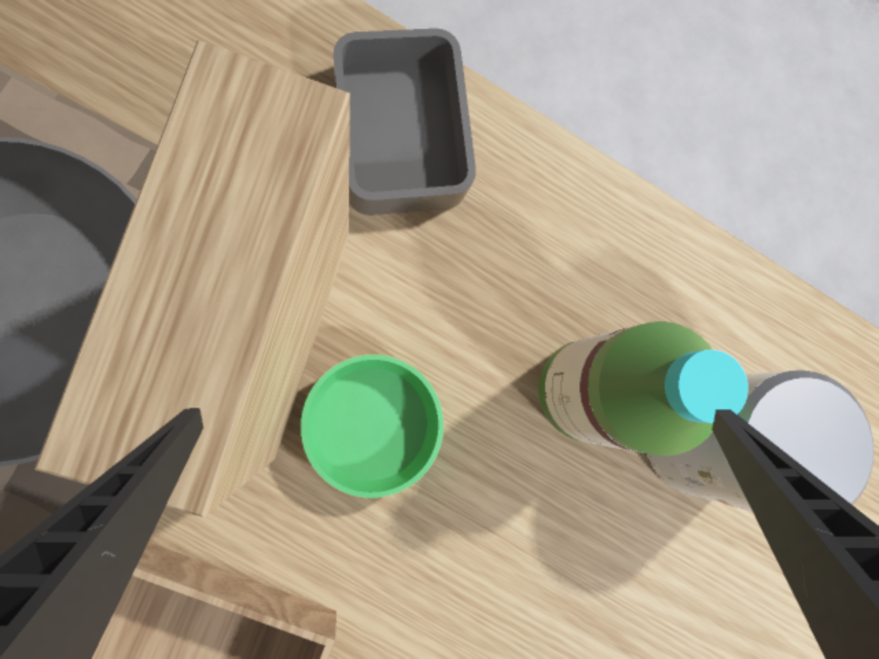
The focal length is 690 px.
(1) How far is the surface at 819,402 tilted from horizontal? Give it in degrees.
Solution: 0°
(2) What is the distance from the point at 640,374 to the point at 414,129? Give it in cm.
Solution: 21.5 centimeters
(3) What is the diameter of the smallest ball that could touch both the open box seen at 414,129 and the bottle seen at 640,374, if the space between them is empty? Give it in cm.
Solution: 11.0 centimeters
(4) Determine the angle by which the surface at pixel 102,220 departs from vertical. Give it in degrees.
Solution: 59°
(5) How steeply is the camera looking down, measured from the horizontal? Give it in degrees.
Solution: 81°
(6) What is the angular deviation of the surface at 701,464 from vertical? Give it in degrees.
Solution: 0°
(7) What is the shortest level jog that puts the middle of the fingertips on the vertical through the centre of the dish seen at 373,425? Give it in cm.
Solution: 1.2 centimeters
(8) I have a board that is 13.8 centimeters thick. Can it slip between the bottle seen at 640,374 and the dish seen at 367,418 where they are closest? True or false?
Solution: false
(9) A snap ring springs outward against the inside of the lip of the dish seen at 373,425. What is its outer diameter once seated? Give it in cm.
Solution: 7.4 centimeters
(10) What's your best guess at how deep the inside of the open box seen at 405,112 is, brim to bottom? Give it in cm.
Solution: 2.9 centimeters
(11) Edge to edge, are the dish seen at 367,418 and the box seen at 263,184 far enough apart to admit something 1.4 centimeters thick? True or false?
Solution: false
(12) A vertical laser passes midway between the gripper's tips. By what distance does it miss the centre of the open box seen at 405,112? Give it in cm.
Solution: 16.8 centimeters
